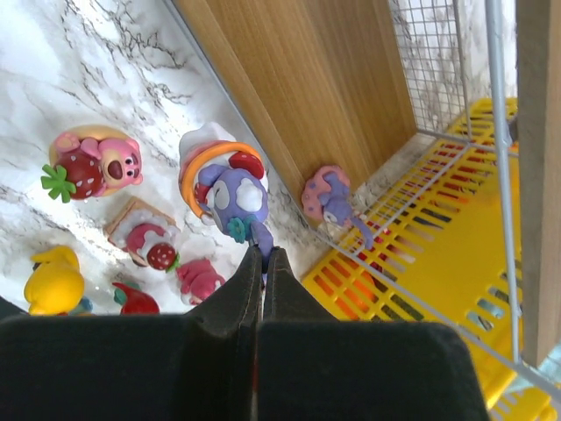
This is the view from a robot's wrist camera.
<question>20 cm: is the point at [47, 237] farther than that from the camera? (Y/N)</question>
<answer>Y.</answer>
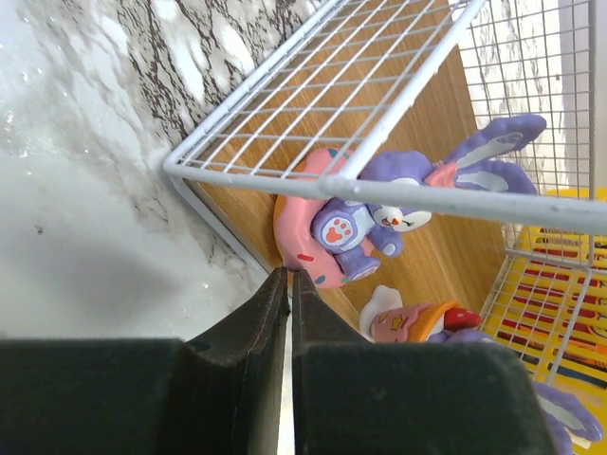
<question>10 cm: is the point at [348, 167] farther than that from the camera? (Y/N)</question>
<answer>N.</answer>
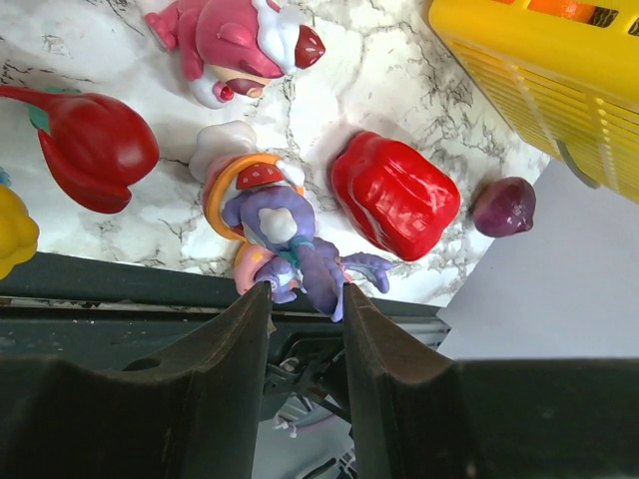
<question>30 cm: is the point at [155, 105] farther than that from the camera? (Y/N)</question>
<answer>N.</answer>
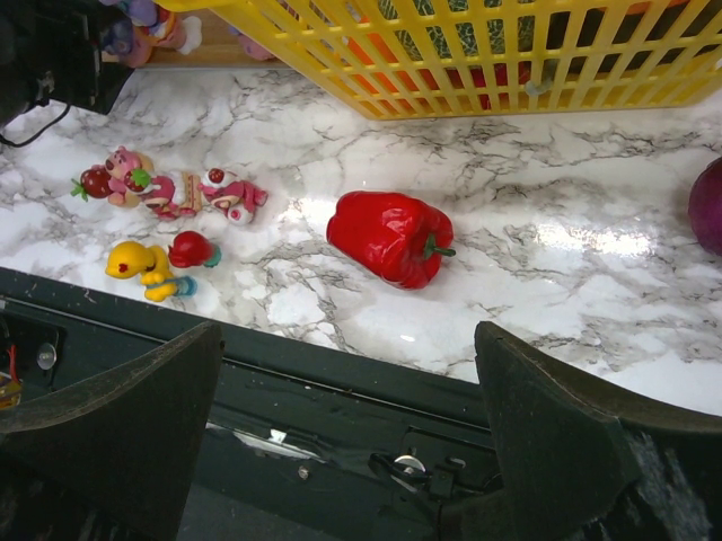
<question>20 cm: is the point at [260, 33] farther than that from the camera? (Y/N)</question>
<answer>Y.</answer>
